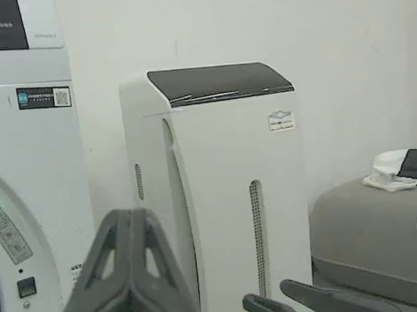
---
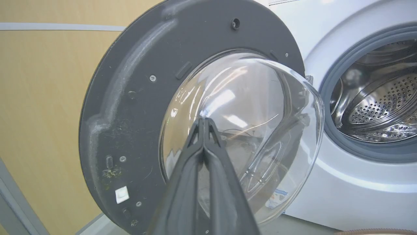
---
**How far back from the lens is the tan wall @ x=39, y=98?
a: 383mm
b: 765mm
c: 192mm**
a

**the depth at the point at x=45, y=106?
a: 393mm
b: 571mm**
a

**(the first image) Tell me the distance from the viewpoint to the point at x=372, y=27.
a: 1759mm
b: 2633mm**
a

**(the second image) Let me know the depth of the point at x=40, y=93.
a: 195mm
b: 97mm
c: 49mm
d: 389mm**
d

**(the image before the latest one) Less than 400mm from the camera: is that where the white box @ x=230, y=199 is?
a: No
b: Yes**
a

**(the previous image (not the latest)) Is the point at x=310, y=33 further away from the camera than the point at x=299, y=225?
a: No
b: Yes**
b

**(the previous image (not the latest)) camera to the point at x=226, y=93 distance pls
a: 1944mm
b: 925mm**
b

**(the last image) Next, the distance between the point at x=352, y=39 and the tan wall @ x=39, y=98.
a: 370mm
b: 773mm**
b

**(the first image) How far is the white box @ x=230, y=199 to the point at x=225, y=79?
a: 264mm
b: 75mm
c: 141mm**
a

